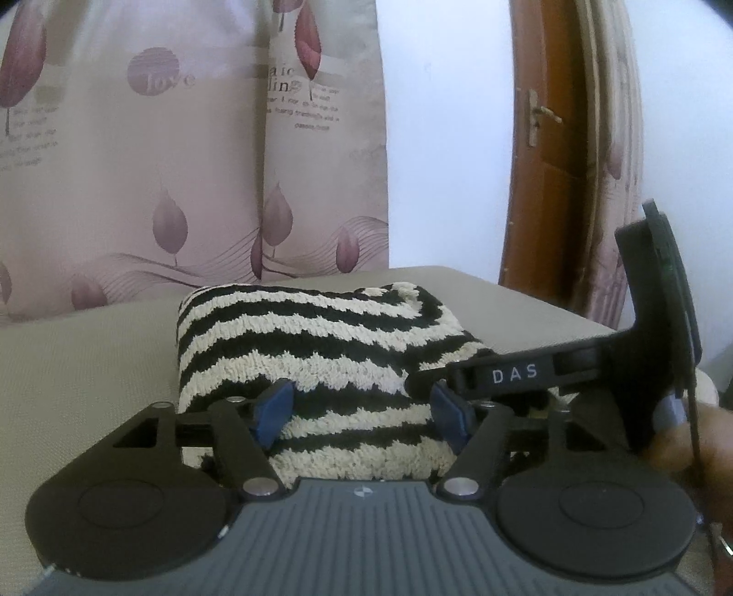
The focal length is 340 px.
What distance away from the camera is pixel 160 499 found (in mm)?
49

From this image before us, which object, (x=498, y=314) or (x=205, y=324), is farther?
(x=498, y=314)

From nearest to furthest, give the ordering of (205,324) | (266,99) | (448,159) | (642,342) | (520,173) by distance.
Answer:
(642,342)
(205,324)
(266,99)
(448,159)
(520,173)

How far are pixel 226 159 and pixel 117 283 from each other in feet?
0.777

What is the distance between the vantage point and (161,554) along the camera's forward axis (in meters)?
0.036

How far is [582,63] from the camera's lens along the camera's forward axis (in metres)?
0.860

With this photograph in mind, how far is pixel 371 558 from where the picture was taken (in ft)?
0.139

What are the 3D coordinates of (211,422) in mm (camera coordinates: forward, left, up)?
(84, 42, -32)

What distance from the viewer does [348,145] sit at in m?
0.512

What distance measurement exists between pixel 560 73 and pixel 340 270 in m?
1.018

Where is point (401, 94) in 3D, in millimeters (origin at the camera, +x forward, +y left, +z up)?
(558, -71, 398)

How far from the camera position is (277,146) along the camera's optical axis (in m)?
0.427

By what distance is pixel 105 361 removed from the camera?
26.1 cm

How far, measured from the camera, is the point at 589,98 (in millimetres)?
865

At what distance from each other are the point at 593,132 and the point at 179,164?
1249 millimetres

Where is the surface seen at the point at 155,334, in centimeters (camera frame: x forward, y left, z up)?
(32.7, 22.8, -3.3)

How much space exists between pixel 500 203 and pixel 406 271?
1.216 feet

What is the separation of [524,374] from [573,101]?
4.064 ft

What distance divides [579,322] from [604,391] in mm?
374

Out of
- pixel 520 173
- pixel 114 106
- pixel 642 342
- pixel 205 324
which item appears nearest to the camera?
pixel 642 342

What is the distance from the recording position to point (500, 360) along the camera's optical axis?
153mm

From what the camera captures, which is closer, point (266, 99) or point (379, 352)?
point (379, 352)

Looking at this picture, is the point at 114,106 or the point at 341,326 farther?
the point at 114,106
